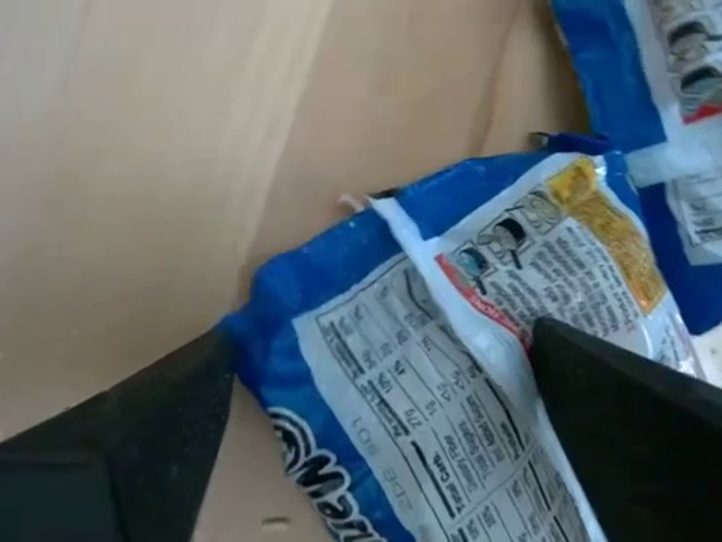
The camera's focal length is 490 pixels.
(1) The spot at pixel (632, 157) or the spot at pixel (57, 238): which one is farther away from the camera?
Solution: The spot at pixel (632, 157).
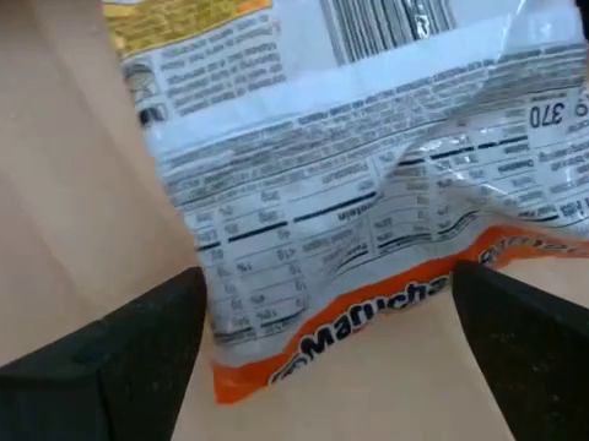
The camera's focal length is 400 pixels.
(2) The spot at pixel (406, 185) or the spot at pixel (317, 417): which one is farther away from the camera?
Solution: The spot at pixel (317, 417).
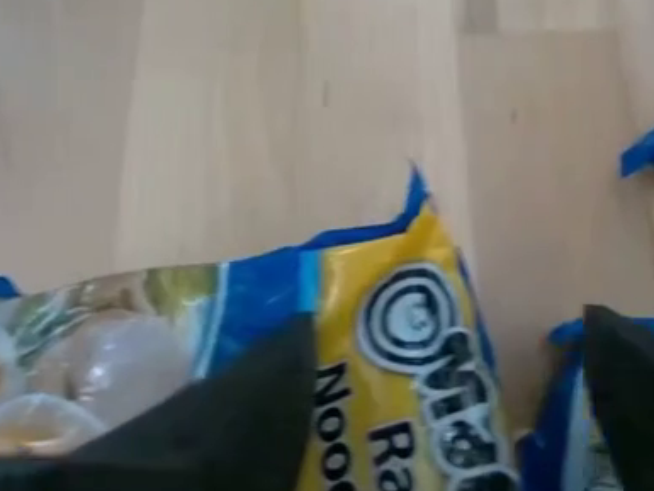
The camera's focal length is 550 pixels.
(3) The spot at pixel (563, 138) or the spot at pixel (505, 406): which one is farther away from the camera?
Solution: The spot at pixel (563, 138).
